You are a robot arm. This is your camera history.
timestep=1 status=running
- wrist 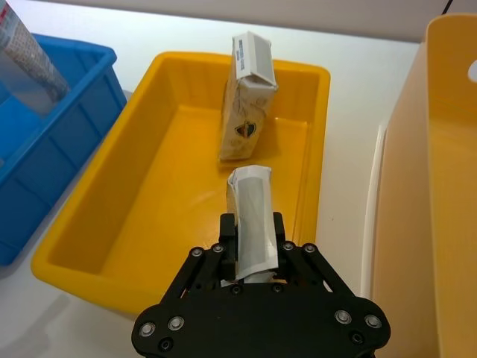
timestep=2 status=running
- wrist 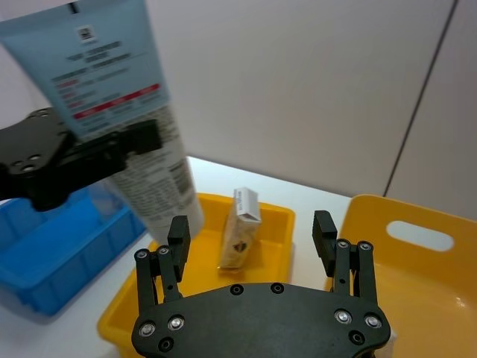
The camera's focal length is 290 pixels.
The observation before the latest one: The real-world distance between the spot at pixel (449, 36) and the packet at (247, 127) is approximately 19 centimetres.
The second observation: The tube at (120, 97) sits 16 centimetres from the camera.
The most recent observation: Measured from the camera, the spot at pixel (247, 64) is 55 centimetres away.
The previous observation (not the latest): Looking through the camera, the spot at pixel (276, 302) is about 11 centimetres away.
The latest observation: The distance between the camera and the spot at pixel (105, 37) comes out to 14 centimetres.
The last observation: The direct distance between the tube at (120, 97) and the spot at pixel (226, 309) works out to 12 centimetres.
